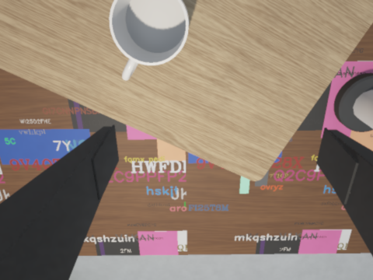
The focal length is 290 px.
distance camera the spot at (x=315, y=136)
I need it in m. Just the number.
0.484
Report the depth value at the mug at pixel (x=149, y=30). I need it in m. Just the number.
0.415
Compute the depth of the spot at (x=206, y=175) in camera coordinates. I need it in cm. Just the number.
51.8
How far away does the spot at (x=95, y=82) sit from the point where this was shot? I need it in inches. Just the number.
17.8
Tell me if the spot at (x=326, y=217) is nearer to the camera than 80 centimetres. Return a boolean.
true
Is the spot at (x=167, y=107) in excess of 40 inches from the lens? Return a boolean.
false
